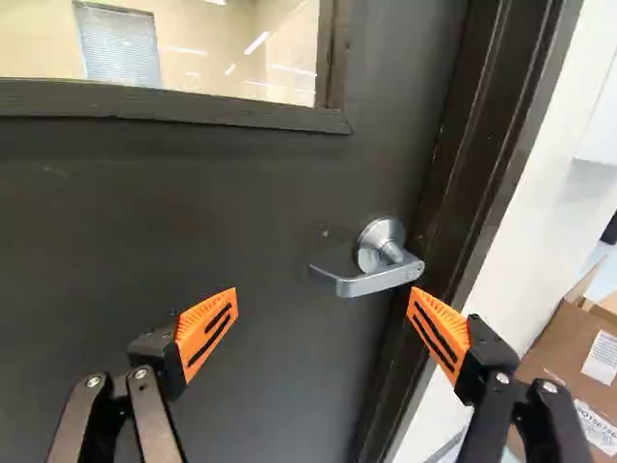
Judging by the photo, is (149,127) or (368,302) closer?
(149,127)

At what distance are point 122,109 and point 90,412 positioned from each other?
17.2 cm

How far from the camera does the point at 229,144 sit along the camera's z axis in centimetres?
19.5

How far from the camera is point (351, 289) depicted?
244 mm

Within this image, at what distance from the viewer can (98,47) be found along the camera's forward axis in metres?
0.150

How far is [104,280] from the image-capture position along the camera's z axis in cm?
19.4

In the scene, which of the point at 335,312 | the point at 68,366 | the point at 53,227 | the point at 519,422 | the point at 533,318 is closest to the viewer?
the point at 519,422

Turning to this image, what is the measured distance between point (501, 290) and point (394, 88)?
416 mm

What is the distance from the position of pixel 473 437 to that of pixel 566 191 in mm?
498

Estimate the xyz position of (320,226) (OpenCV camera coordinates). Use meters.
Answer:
(0.004, -0.017, 0.272)

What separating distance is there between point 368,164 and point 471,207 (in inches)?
5.46

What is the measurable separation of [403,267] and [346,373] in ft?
0.939

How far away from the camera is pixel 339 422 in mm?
514

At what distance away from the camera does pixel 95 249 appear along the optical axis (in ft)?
0.599

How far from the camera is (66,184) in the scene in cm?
15.8

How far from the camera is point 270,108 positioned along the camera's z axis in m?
0.191

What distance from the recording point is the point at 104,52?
153mm

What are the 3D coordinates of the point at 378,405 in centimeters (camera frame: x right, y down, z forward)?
(13.2, 35.3, 49.1)

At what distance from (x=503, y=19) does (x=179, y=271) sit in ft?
1.329

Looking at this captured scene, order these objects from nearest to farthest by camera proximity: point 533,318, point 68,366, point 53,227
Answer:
point 53,227
point 68,366
point 533,318

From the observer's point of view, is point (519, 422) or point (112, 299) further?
point (112, 299)

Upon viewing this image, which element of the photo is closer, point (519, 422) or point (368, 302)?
point (519, 422)

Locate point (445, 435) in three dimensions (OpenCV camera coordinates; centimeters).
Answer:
(45.5, 68.7, 79.9)
